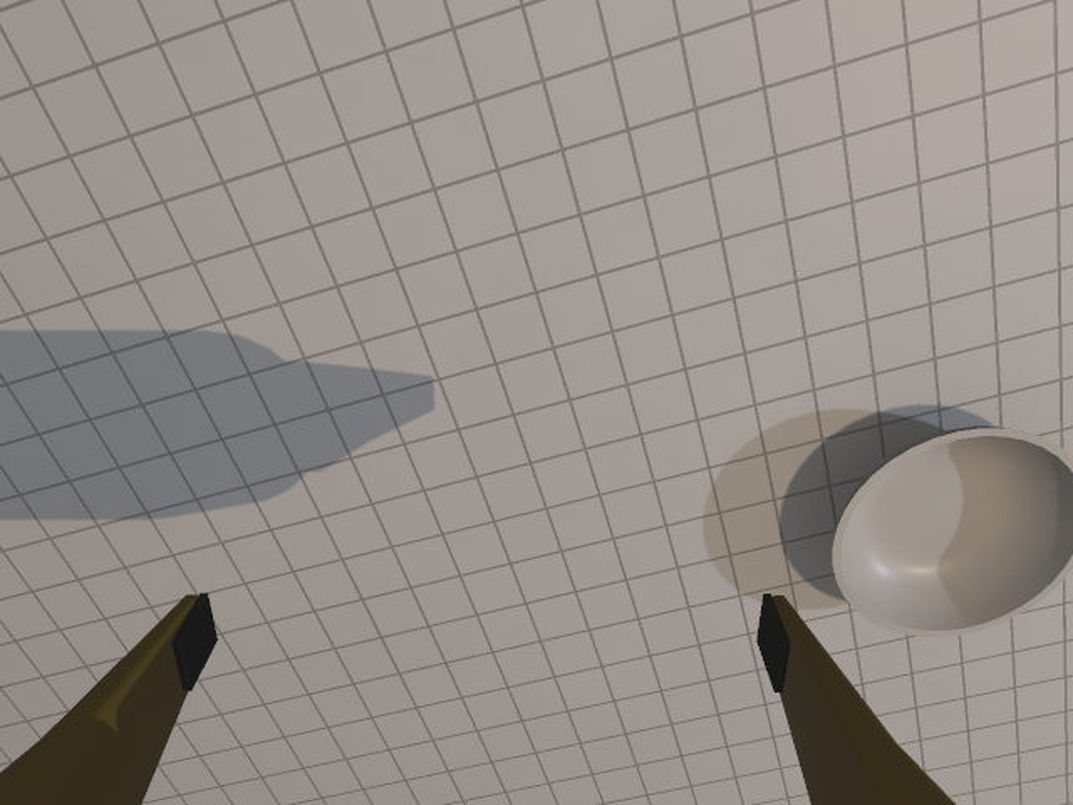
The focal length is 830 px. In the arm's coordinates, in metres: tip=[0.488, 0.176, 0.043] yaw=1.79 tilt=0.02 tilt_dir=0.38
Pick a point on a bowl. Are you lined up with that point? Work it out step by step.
Bowl: pixel (958, 532)
Where the gripper would land: (507, 347)
Gap right in the image ≈ 0.165 m
Gap up in the image ≈ -0.072 m
Image right, in the arm's axes = (cos(yaw), sin(yaw)) = (cos(1.79), sin(1.79)) = (-0.217, 0.976)
Image up, in the arm's axes = (-sin(yaw), cos(yaw)) = (-0.976, -0.217)
Move = gap right · image right + gap up · image up = 0.165 · (-0.217, 0.976) + (-0.072) · (-0.976, -0.217) = (0.034, 0.177) m
Goal = tip + move = (0.488, 0.176) + (0.034, 0.177) = (0.522, 0.353) m
Length of the move = √(0.034² + 0.177²) = 0.180 m
Lined up (within 0.02 m)? 0.180 ≥ 0.02, so no
